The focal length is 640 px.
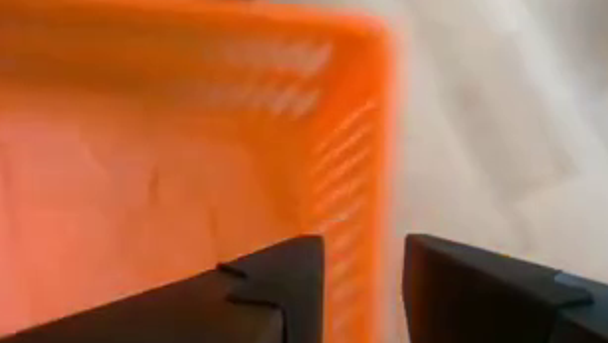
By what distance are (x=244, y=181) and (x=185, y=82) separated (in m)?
0.036

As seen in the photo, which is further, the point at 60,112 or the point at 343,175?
the point at 60,112

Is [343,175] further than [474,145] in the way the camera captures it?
No

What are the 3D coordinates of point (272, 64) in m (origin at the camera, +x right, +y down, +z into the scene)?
(-0.009, -0.031, 0.185)

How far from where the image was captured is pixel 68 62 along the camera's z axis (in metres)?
0.191

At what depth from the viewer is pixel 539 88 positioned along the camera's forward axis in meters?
0.232

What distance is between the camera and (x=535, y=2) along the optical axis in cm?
24.2

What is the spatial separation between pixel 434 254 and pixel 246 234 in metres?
0.116

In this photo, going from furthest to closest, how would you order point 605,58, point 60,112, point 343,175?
point 605,58 > point 60,112 > point 343,175

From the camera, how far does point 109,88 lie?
0.673 ft

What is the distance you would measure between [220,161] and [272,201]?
0.069 ft

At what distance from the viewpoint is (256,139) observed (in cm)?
21.1

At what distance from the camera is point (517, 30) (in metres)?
0.237

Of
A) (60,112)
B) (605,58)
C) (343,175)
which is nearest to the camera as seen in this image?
(343,175)

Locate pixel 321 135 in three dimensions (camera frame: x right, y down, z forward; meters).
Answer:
(0.006, -0.011, 0.203)

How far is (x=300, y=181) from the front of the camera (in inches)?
8.23

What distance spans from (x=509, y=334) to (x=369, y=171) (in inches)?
3.82

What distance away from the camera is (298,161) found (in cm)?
21.1

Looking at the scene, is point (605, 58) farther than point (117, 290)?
Yes

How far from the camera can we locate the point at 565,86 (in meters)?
0.234

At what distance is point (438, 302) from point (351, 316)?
7.2cm

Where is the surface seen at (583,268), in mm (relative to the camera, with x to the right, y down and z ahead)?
(94, 33, 215)

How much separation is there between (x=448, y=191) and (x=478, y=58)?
0.171 ft
